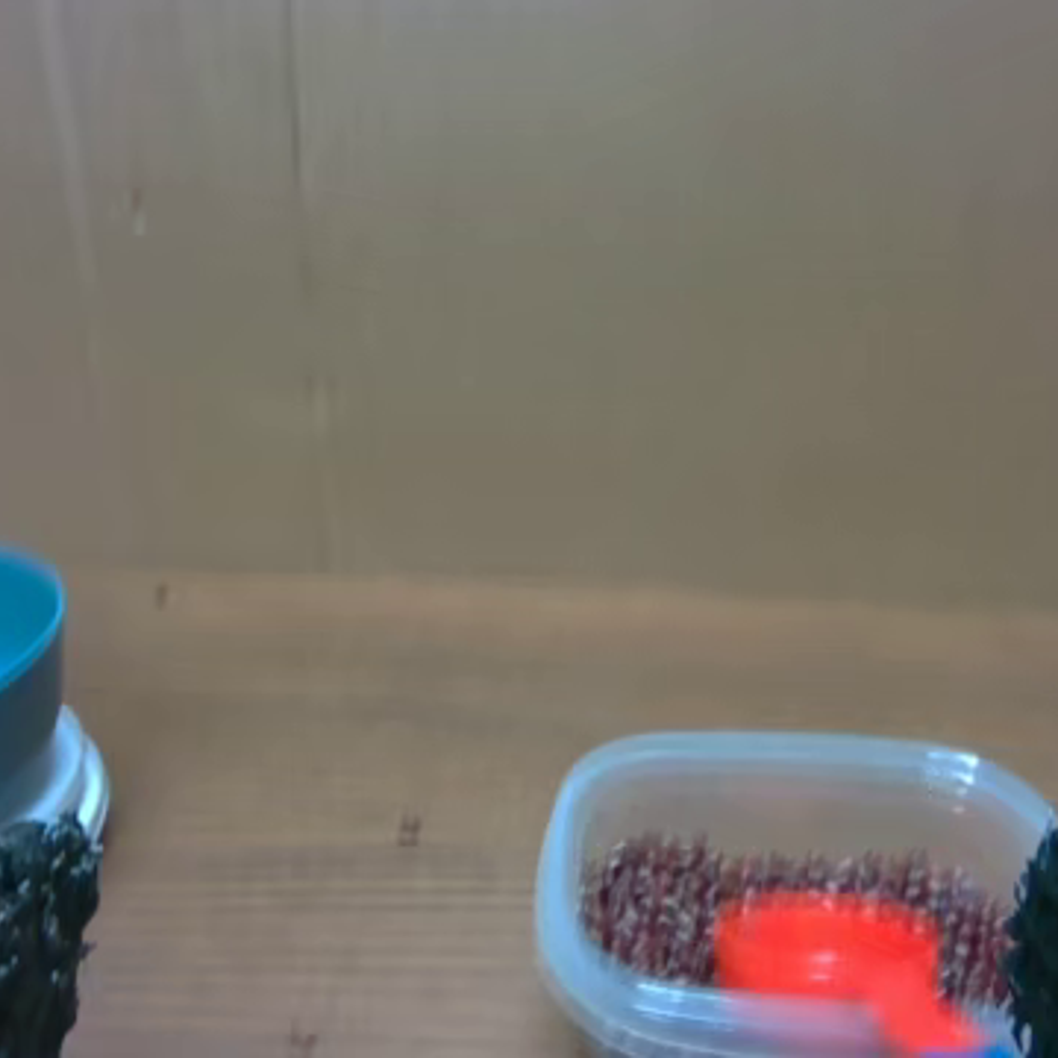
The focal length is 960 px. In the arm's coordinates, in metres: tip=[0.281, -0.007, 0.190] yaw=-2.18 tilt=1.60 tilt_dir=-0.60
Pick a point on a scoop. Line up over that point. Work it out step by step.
Scoop: at (812, 944)
Going straight down, the gripper lands: below the image
Offset right in the image ≈ 0.076 m
Offset up in the image ≈ 0.142 m
Image right, in the arm's axes = (cos(yaw), sin(yaw)) = (cos(-2.18), sin(-2.18)) = (-0.572, -0.820)
Image up, in the arm's axes = (-sin(yaw), cos(yaw)) = (0.820, -0.572)
Move = offset right · image right + offset up · image up = 0.076 · (-0.572, -0.820) + 0.142 · (0.820, -0.572) = (0.073, -0.144) m
Goal = tip + move = (0.281, -0.007) + (0.073, -0.144) = (0.354, -0.151) m
Length of the move = √(0.073² + (-0.144)²) = 0.161 m
Already lined up (within 0.02 m)? 0.161 ≥ 0.02, so no
